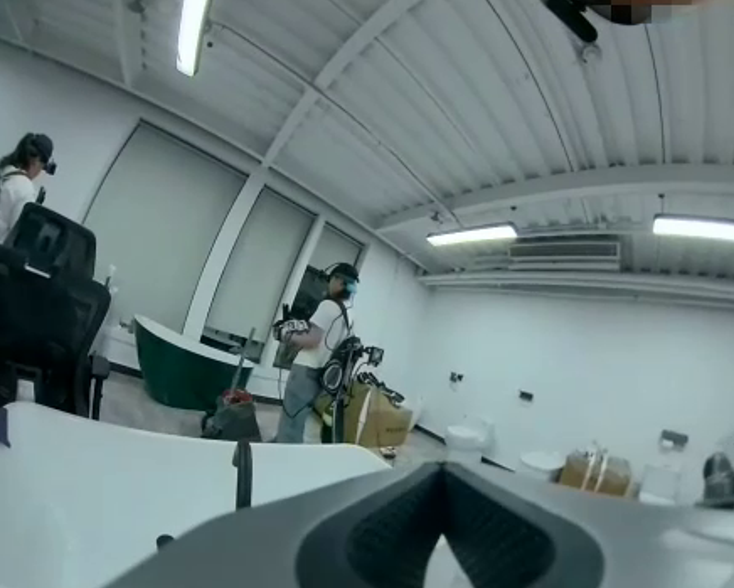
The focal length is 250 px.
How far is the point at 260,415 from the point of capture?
2584 mm

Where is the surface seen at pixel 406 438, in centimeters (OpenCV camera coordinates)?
(44.9, 186.9, 292.5)

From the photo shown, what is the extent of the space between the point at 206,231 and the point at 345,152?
1719mm

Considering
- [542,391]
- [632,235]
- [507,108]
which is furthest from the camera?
[542,391]

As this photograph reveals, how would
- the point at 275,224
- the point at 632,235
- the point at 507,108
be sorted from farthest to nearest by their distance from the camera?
the point at 275,224 > the point at 632,235 > the point at 507,108

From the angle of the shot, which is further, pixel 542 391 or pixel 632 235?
pixel 542 391

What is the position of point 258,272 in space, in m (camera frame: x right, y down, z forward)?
(-1.320, -0.283, 3.145)

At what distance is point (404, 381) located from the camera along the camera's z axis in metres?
4.00

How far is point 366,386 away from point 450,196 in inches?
86.15

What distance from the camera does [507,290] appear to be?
10.522 ft

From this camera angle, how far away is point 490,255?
126.22 inches

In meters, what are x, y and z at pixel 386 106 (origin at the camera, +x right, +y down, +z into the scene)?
(0.083, -1.480, 1.847)

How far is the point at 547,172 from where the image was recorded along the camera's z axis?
166.8 cm

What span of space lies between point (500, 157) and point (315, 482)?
2494 millimetres

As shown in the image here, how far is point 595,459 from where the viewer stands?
46.29 inches

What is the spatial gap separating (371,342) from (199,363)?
2.24 meters

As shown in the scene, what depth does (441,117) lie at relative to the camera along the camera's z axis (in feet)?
5.68

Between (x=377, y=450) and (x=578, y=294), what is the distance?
2.96 metres

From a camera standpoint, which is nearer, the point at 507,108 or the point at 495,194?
the point at 507,108

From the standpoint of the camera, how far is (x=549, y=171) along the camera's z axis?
64.94 inches

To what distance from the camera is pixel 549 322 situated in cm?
256.2

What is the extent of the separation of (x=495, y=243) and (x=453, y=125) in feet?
5.58
